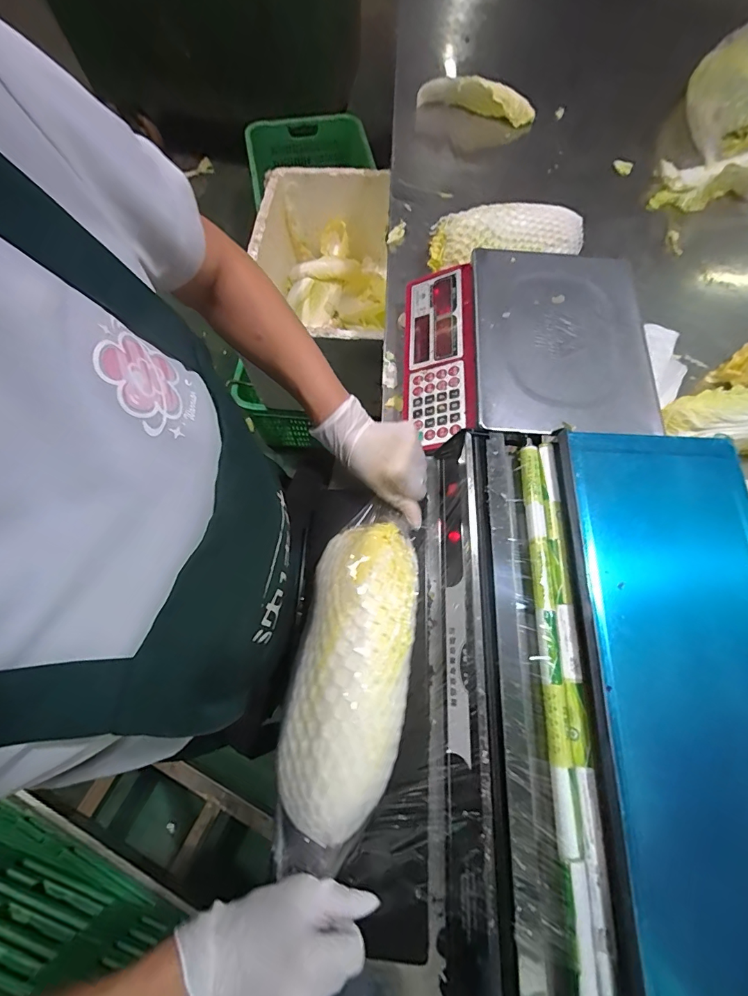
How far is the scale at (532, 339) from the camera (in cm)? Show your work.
Opposite edges: (403, 352), (649, 352)
Physical size ≈ 33.8 cm
Size in the image = 649 - 403 = 246 px
Focal length ≈ 420 px
Depth = focal length × physical size / size in the image = 420 × 33.8 / 246 = 57.7 cm
